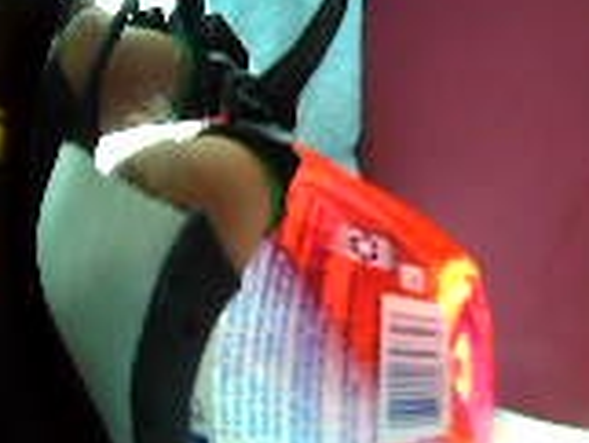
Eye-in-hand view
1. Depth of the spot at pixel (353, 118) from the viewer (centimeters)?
20.3 cm.
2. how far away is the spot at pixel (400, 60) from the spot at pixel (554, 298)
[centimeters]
17.3 cm.
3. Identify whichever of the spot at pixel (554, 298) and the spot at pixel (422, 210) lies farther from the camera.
The spot at pixel (422, 210).
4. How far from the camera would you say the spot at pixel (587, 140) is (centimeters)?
7.7 cm.
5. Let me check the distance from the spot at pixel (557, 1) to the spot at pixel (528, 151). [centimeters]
7.4 cm.
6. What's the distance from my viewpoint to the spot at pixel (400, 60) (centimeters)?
15.4 cm.
